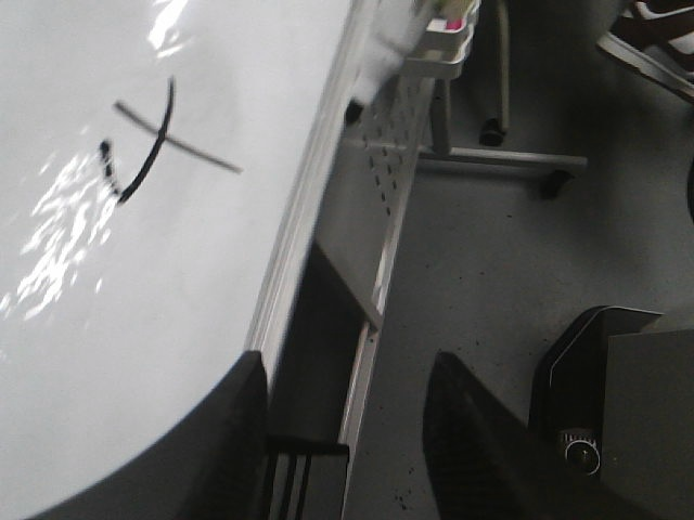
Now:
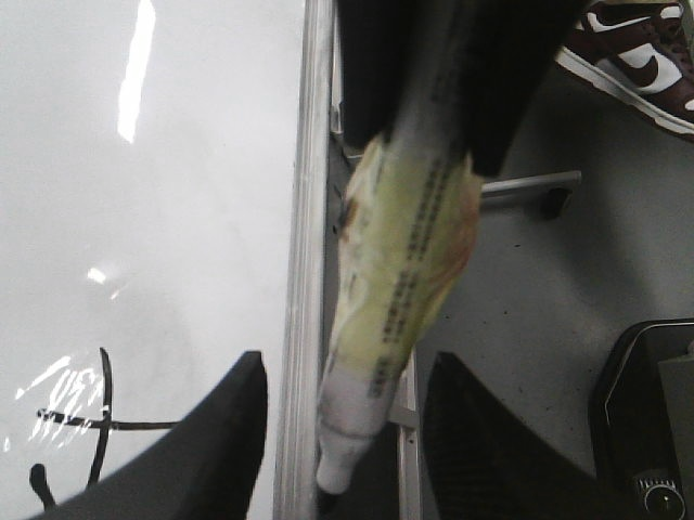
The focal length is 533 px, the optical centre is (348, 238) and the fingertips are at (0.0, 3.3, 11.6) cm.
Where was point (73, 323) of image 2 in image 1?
[153, 45]
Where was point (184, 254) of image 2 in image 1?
[249, 33]
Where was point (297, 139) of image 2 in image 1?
out of view
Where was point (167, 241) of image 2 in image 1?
[238, 16]
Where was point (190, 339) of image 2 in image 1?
[238, 101]
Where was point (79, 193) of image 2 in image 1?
out of view
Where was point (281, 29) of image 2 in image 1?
out of view
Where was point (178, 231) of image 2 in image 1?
[248, 12]
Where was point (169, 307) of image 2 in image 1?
[229, 69]
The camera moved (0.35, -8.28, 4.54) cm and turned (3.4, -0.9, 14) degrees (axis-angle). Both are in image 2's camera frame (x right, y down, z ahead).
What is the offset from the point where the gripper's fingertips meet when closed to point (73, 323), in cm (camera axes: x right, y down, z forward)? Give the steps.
Same point in image 1: (153, 45)
Lens distortion: small
With the camera's turn undone = (153, 45) rotated by (-3.4, 0.9, -14) degrees = (129, 131)
Disparity in y = 131 − 323 = -192 px
Pixels from centre = 131 − 238 = -107 px
Depth = (focal length × move down − pixels from centre × move ahead) / disparity = (533 × (-8.28) − (-107) × 4.54) / (-192) = (-4413.24 − (-485.78)) / (-192) = -3927.46 / (-192) = 20.5 cm
Right of the camera = (x − centre x) × depth / focal length = (73 − 348) × 20.5 / 533 = -10.6 cm
Down from the camera = (y − centre y) × depth / focal length = (323 − 238) × 20.5 / 533 = 3.3 cm
From the fingertips = (right, down, depth) − fingertips = (-10.6, 3.3, 20.5) − (0.0, 3.3, 11.6) = (-10.6, 0.0, 8.9) cm
If I closed now, would that point be between the fingertips? no
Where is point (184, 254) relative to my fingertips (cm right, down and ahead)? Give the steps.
Same point in image 1: (249, 33)
Lens distortion: small
With the camera's turn undone = (249, 33) rotated by (-3.4, 0.9, -14) degrees = (218, 97)
Disparity in y = 97 − 254 = -157 px
Pixels from centre = 97 − 238 = -141 px
Depth = (focal length × move down − pixels from centre × move ahead) / disparity = (533 × (-8.28) − (-141) × 4.54) / (-157) = (-4413.24 − (-640.14)) / (-157) = -3773.1 / (-157) = 24.0 cm
Right of the camera = (x − centre x) × depth / focal length = (184 − 348) × 24.0 / 533 = -7.4 cm
Down from the camera = (y − centre y) × depth / focal length = (254 − 238) × 24.0 / 533 = 0.7 cm
From the fingertips = (right, down, depth) − fingertips = (-7.4, 0.7, 24.0) − (0.0, 3.3, 11.6) = (-7.4, -2.6, 12.4) cm
If I closed now, would that point be between the fingertips? no
